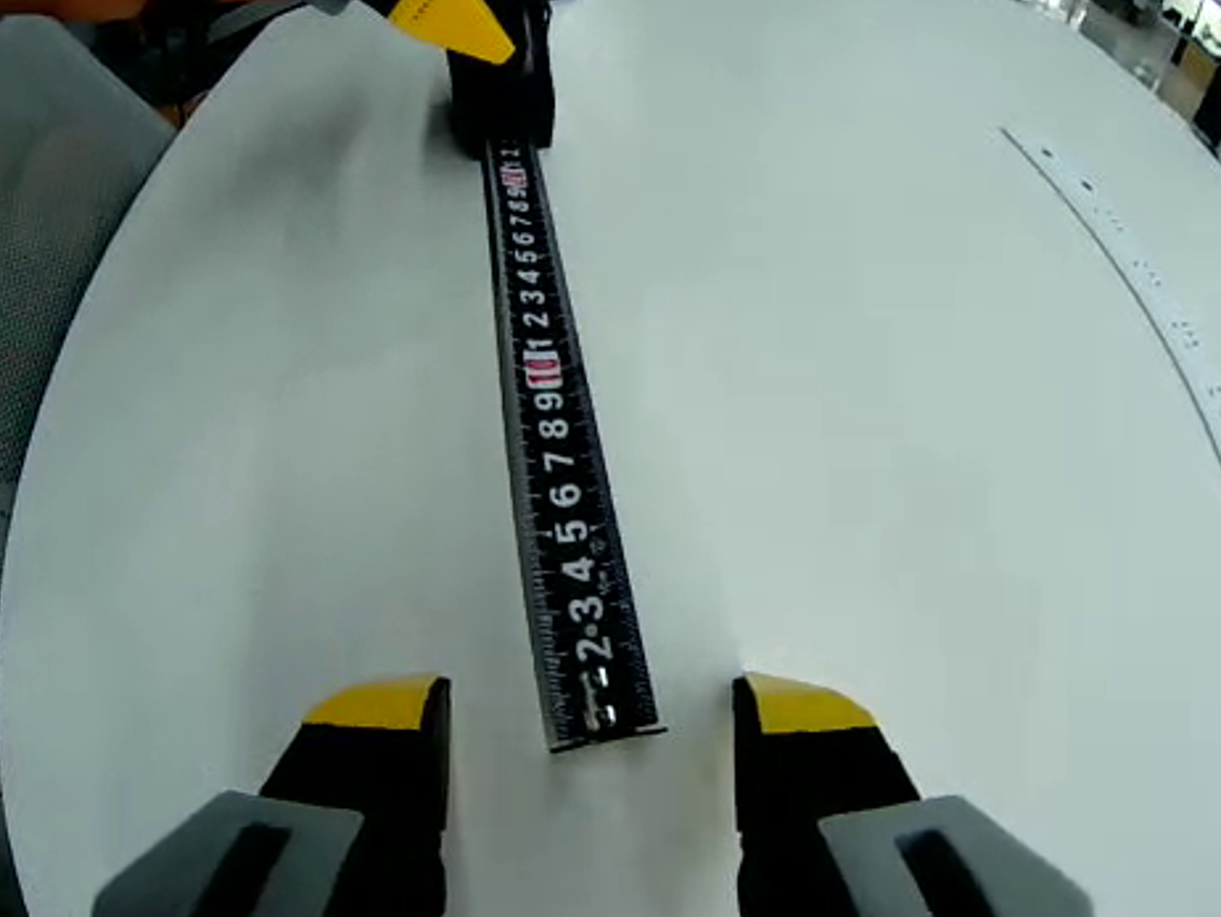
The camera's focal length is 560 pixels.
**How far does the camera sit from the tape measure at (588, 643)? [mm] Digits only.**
120

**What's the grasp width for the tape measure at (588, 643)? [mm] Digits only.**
24

